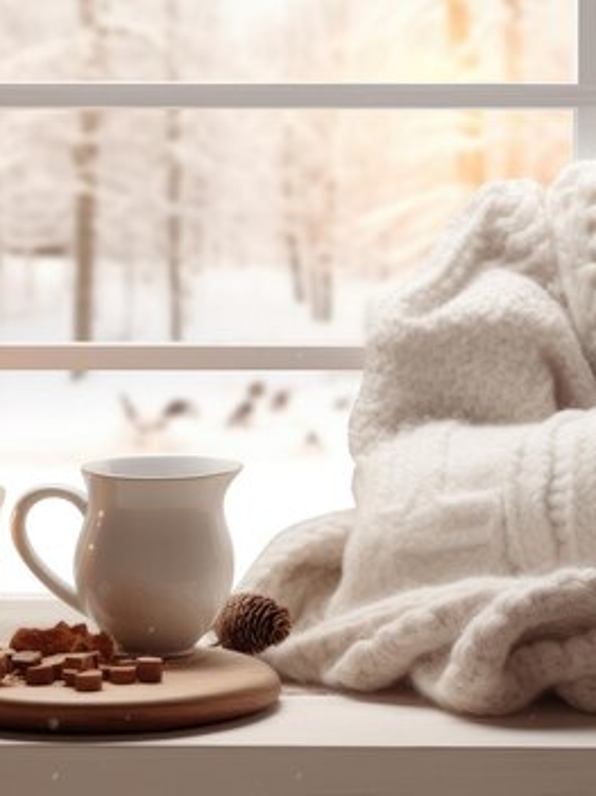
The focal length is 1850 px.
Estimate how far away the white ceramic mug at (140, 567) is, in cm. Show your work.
Opposite edges: (13, 547), (233, 547)
Physical span ≈ 17.6 cm
Span in pixels = 233 - 13 = 220 px
Depth = focal length * physical span / span in pixels = 1850 * 17.6 / 220 = 148.0 cm
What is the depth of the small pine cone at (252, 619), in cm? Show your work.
Opposite edges: (214, 623), (292, 623)
Physical span ≈ 6.5 cm
Span in pixels = 292 - 214 = 78 px
Depth = focal length * physical span / span in pixels = 1850 * 6.5 / 78 = 154.2 cm
